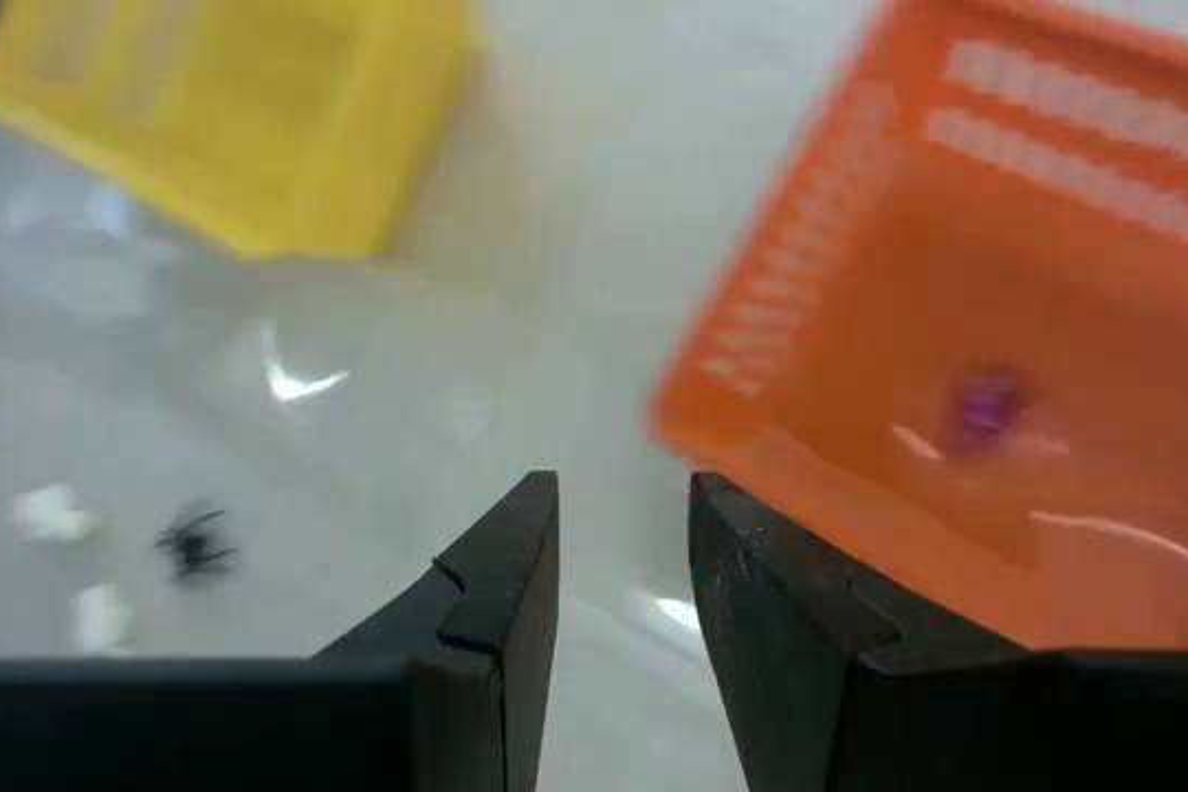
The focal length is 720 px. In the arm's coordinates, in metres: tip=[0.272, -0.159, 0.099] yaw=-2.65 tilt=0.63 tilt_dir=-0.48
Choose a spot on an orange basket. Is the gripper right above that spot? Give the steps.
Orange basket: pixel (975, 375)
Going straight down, the gripper lands at: (743, 510)
Gap right in the picture ≈ 0.061 m
Gap up in the picture ≈ 0.035 m
Picture right, in the arm's axes = (cos(yaw), sin(yaw)) = (cos(-2.65), sin(-2.65)) = (-0.882, -0.472)
Picture up, in the arm's axes = (-sin(yaw), cos(yaw)) = (0.472, -0.882)
Move = gap right * picture right + gap up * picture up = 0.061 * (-0.882, -0.472) + 0.035 * (0.472, -0.882) = (-0.037, -0.060) m
New position = tip + move = (0.272, -0.159) + (-0.037, -0.060) = (0.235, -0.219) m
Length of the move = sqrt((-0.037)^2 + (-0.060)^2) = 0.070 m
Lined up (within 0.02 m)? 0.070 >= 0.02, so no
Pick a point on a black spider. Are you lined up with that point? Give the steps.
Black spider: pixel (188, 540)
Going straight down, the gripper lands at: (743, 510)
Gap right in the picture ≈ -0.200 m
Gap up in the picture ≈ -0.013 m
Picture right, in the arm's axes = (cos(yaw), sin(yaw)) = (cos(-2.65), sin(-2.65)) = (-0.882, -0.472)
Picture up, in the arm's axes = (-sin(yaw), cos(yaw)) = (0.472, -0.882)
Move = gap right * picture right + gap up * picture up = -0.200 * (-0.882, -0.472) + (-0.013) * (0.472, -0.882) = (0.170, 0.106) m
New position = tip + move = (0.272, -0.159) + (0.170, 0.106) = (0.442, -0.053) m
Length of the move = sqrt(0.170^2 + 0.106^2) = 0.200 m
Lined up (within 0.02 m)? 0.200 >= 0.02, so no
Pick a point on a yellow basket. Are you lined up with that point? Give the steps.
Yellow basket: pixel (256, 106)
Going straight down, the gripper lands at: (743, 510)
Gap right in the picture ≈ -0.173 m
Gap up in the picture ≈ 0.149 m
Picture right, in the arm's axes = (cos(yaw), sin(yaw)) = (cos(-2.65), sin(-2.65)) = (-0.882, -0.472)
Picture up, in the arm's axes = (-sin(yaw), cos(yaw)) = (0.472, -0.882)
Move = gap right * picture right + gap up * picture up = -0.173 * (-0.882, -0.472) + 0.149 * (0.472, -0.882) = (0.223, -0.050) m
New position = tip + move = (0.272, -0.159) + (0.223, -0.050) = (0.495, -0.209) m
Length of the move = sqrt(0.223^2 + (-0.050)^2) = 0.229 m
Lined up (within 0.02 m)? 0.229 >= 0.02, so no
